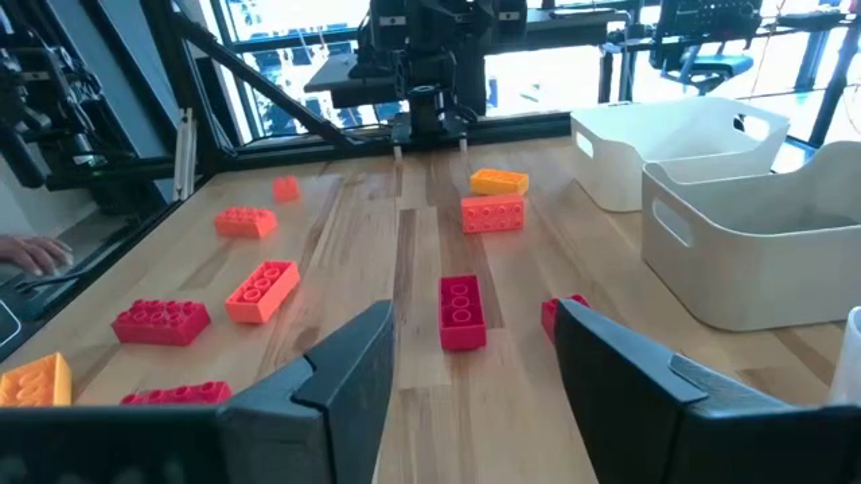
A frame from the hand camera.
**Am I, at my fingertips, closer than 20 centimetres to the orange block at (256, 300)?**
no

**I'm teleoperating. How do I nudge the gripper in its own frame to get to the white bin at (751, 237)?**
17.5 centimetres to the right, 3.1 centimetres down, 14.5 centimetres forward

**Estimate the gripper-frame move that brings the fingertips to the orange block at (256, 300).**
15.8 centimetres to the left, 11.2 centimetres down, 21.7 centimetres forward

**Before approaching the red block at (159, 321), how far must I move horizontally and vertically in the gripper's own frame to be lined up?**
23.2 centimetres to the left, 12.3 centimetres down

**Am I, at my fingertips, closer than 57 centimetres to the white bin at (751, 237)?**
yes

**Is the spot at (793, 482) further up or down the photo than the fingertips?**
down

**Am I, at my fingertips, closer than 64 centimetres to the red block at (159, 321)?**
yes

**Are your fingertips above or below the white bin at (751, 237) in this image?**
below

